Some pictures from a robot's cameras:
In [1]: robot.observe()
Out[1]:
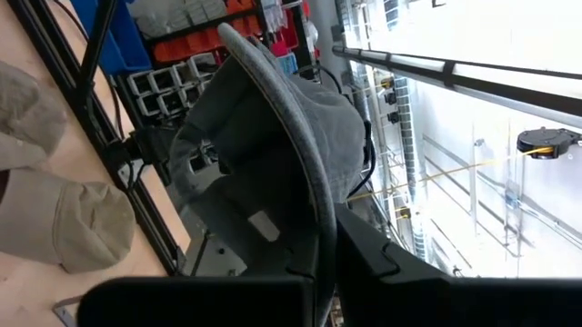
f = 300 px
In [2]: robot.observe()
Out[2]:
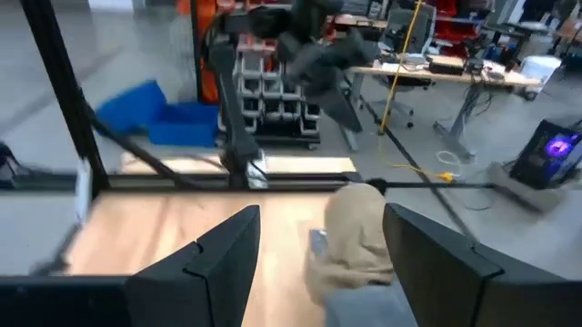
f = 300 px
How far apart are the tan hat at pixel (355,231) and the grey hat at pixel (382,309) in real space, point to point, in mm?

139

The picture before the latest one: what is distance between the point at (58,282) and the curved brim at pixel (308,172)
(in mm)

613

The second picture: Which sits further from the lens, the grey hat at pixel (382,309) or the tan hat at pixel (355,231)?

tan hat

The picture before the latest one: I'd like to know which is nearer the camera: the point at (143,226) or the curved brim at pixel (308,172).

curved brim at pixel (308,172)

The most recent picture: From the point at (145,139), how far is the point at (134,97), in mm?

369

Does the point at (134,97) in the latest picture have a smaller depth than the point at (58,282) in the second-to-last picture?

no

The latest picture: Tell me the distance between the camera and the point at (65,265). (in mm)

604

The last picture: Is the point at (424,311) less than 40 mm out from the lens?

no

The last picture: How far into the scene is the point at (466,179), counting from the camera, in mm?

2608

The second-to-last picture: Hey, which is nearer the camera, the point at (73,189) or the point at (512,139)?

point at (73,189)

